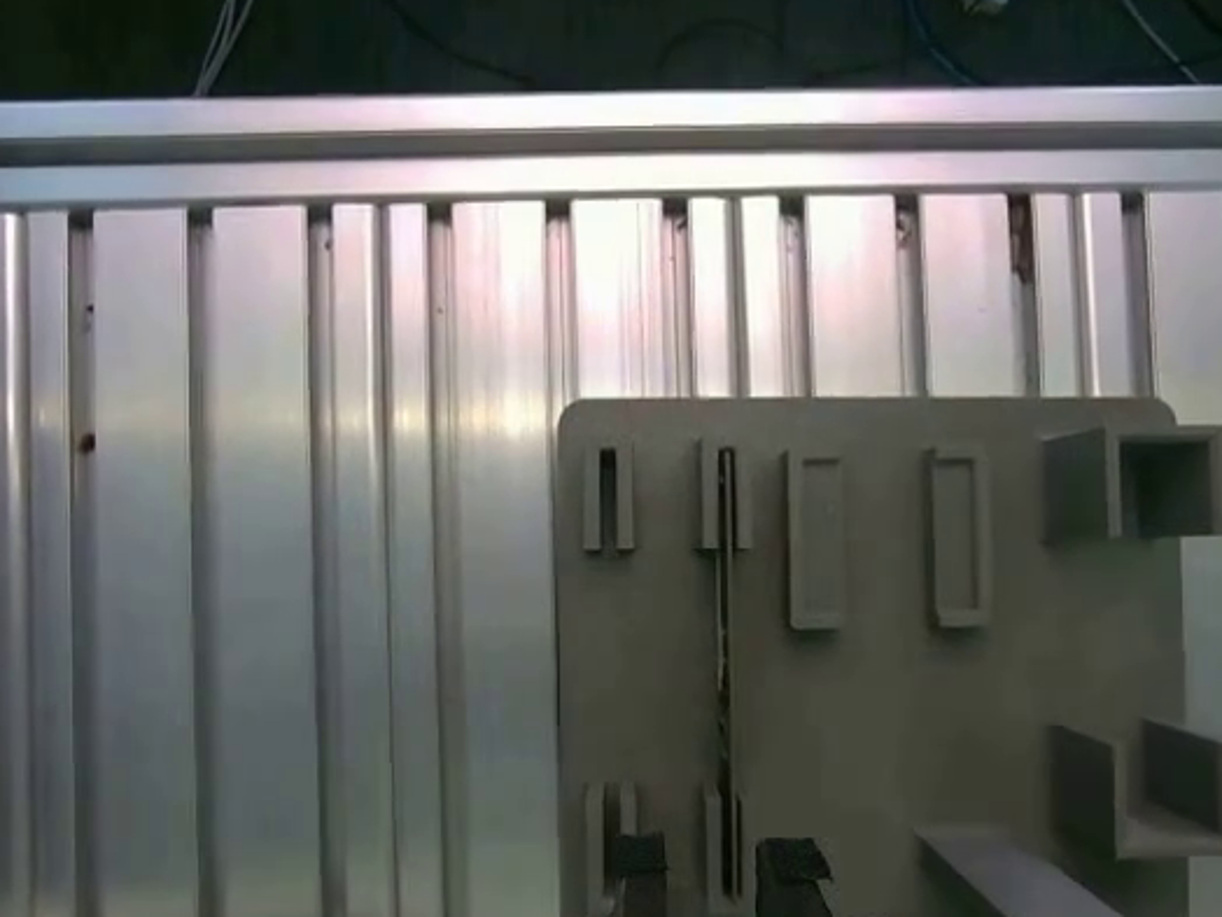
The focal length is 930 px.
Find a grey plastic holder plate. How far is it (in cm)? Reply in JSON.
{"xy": [903, 687], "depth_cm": 30.1}
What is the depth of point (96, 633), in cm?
30.1
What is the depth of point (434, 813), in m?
0.302
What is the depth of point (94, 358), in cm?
30.6
